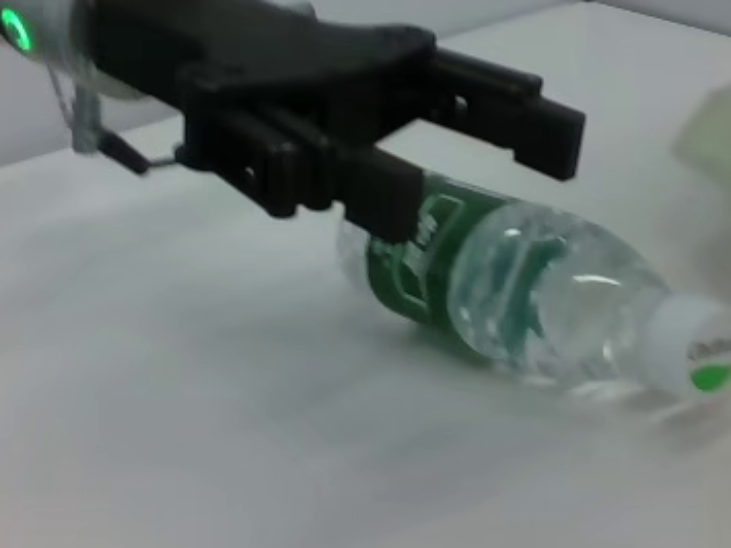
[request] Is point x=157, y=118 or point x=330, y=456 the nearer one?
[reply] Point x=330, y=456.
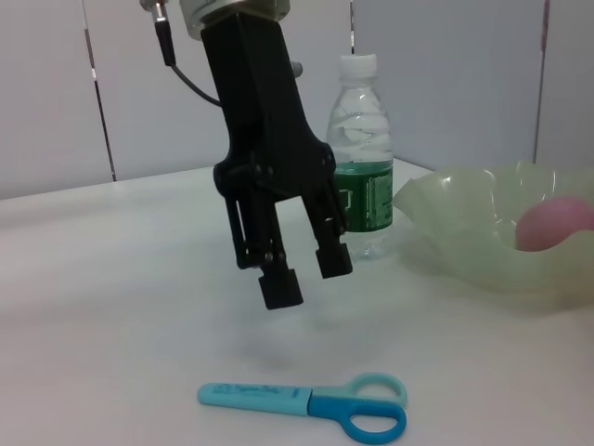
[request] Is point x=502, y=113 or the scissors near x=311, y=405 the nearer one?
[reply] The scissors near x=311, y=405.
